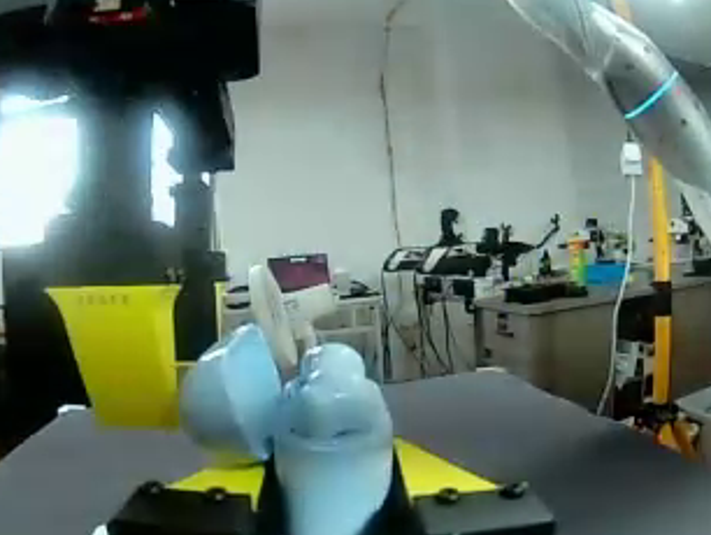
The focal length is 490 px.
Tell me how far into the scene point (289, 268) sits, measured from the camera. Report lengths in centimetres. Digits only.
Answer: 237
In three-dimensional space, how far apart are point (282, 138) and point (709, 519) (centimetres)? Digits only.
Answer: 285
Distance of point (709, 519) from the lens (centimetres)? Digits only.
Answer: 24
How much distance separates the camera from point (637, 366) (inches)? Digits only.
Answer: 62
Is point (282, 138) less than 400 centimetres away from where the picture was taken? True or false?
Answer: True.
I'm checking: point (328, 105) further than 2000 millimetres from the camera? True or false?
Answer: True.
